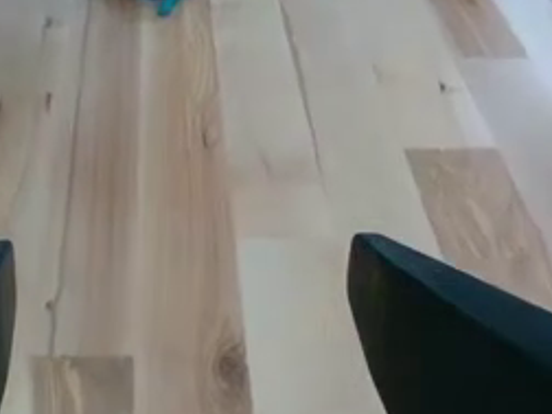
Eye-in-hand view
### please estimate depth for pixel x=415, y=369
Measure in cm. Reply in plain English.
Estimated at 9.5 cm.

### what is distance of pixel x=487, y=213 to the camera
Measure in cm. Reply in plain English.
The camera is 35.5 cm from pixel x=487, y=213.

### Give me the range from the camera to pixel x=285, y=312. Measure in cm. Reply in plain English.
Maybe 30.3 cm.

### what is distance of pixel x=134, y=58 to the camera
Measure in cm. Reply in plain English.
That's 40.8 cm.

### More than 60 cm between the camera and pixel x=18, y=371? Return a boolean.
False

### How far into the scene is pixel x=493, y=204, counting from the camera in cm? Reply in plain English.
Depth: 35.9 cm.

### Estimate how far pixel x=353, y=139 lies from pixel x=285, y=312 in the physical scene. Measure in cm. Reply in plain English.
Approximately 11.5 cm.

### How far away from the viewer does pixel x=353, y=139 sit in cm? Reply in plain English.
It's about 38.0 cm away.

